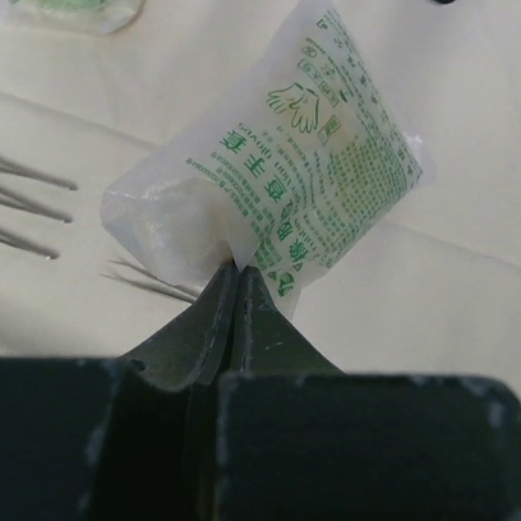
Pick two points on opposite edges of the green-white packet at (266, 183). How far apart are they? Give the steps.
Real span ≈ 9.8 cm
Opposite edges: (168, 282), (371, 78)
Span in pixels = √((371 - 168)² + (282 - 78)²) = 288 px
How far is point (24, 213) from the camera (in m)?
0.355
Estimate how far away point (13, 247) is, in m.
0.355
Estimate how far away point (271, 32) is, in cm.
36.2
